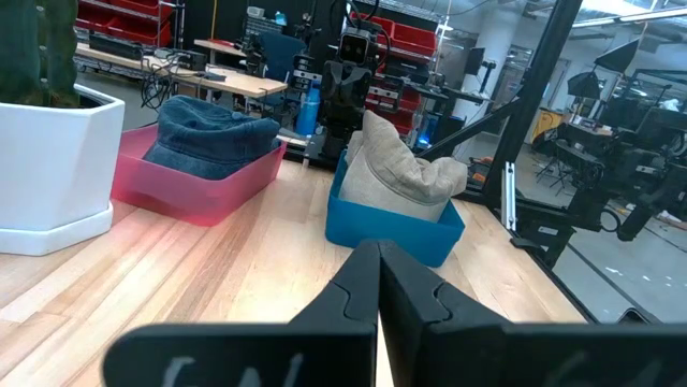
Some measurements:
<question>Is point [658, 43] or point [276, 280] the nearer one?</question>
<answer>Going with point [276, 280].</answer>
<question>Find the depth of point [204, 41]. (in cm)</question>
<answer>Maybe 465.4 centimeters.</answer>
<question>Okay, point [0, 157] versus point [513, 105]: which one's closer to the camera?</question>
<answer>Point [0, 157] is nearer.</answer>
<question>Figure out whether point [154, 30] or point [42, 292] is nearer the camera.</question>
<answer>Going with point [42, 292].</answer>
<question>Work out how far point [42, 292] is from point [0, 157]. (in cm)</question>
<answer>Roughly 11.7 centimeters.</answer>
